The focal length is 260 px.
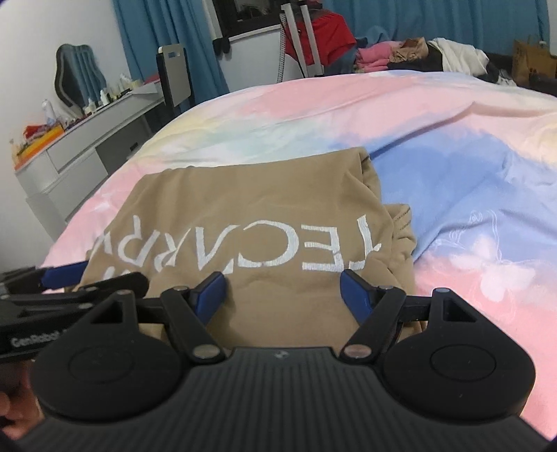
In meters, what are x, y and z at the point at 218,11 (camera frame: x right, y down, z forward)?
(-0.449, -1.416, 1.337)

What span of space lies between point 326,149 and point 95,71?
1752 mm

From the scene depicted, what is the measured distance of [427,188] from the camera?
0.220 meters

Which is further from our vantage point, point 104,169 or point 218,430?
point 104,169

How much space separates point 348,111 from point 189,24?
1535 mm

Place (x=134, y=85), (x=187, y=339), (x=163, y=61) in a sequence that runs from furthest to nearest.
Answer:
(x=134, y=85)
(x=163, y=61)
(x=187, y=339)

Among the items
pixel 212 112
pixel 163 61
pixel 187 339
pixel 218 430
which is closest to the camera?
pixel 218 430

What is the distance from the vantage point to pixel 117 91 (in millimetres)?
1308

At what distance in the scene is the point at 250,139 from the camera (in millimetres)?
376

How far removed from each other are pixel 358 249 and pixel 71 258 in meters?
0.342

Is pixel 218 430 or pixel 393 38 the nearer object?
pixel 218 430

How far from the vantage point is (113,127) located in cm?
107.1

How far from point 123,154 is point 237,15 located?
1.264 metres

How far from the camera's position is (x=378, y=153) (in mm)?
279

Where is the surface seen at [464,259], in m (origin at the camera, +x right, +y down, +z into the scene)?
(0.134, 0.032, 0.155)

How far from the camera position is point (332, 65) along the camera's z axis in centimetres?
116.6

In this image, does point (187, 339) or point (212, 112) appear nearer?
point (187, 339)

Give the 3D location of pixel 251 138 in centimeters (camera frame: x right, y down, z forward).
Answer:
(-4.8, -11.7, 37.8)

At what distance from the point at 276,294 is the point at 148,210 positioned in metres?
0.140

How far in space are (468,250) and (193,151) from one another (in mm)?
383

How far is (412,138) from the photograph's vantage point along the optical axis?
28.4cm

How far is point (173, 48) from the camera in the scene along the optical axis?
1.072 metres

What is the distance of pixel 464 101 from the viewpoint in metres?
0.308
